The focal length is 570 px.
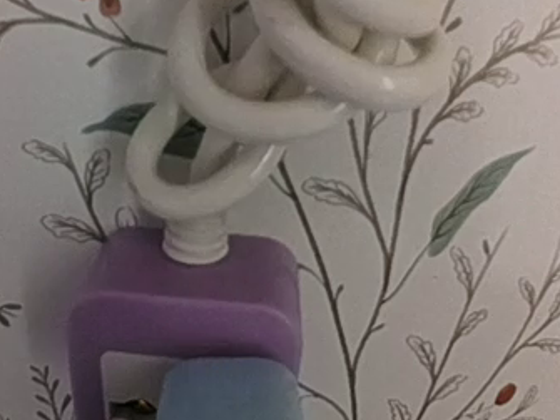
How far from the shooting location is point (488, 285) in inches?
5.55

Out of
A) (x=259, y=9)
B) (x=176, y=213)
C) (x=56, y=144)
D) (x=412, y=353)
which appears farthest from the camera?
(x=412, y=353)

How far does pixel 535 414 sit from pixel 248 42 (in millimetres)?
137

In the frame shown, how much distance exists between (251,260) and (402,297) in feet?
0.14

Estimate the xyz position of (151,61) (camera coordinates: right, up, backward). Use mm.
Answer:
(-28, 33, -119)

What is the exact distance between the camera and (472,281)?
0.462ft

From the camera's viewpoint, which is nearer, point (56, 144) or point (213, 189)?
point (213, 189)

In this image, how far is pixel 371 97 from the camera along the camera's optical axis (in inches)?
3.27

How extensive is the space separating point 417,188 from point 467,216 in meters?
0.01

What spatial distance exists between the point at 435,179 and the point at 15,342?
0.394 feet

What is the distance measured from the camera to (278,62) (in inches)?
3.67

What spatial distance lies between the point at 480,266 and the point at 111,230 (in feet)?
0.30

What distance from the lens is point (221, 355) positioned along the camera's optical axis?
0.357ft

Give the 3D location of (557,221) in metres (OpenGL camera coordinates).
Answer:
(0.071, -0.003, -0.135)

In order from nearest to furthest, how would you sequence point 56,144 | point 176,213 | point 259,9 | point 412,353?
point 259,9 → point 176,213 → point 56,144 → point 412,353

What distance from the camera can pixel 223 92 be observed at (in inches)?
3.60

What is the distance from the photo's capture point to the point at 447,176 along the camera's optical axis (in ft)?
0.43

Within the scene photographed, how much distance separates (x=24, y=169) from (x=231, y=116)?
0.07m

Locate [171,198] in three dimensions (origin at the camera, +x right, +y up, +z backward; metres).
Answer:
(-0.020, 0.002, -0.104)

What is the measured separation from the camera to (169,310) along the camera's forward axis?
10.6cm

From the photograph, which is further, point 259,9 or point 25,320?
point 25,320

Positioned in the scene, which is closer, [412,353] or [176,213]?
[176,213]

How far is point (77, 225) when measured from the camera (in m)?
0.13
